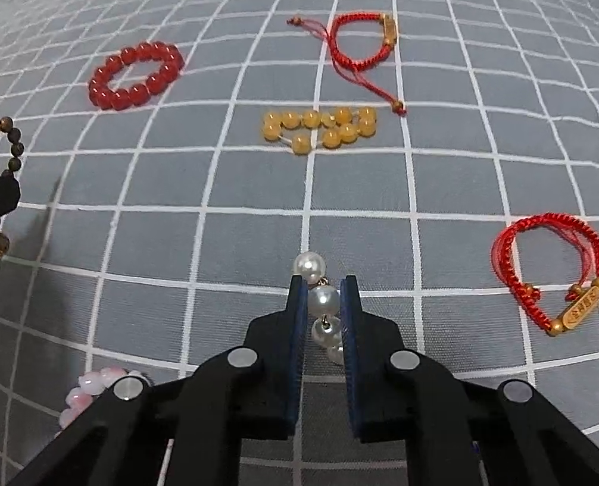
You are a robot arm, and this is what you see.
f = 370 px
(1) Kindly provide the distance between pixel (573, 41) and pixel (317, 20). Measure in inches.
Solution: 9.0 inches
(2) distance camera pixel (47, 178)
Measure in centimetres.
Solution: 19.0 centimetres
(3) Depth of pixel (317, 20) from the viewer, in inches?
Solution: 9.4 inches
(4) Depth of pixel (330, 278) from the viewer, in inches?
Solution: 6.1 inches
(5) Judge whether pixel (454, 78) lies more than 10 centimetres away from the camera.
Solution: Yes
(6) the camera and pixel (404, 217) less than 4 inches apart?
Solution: No
